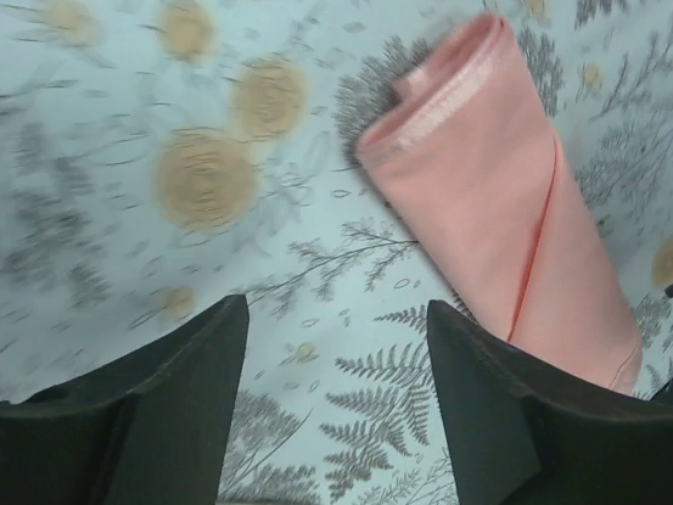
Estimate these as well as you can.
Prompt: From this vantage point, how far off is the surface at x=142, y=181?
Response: Looks like 180 mm.

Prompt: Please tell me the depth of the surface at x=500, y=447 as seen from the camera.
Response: Looks like 84 mm.

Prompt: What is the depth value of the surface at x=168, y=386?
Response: 86 mm from the camera.

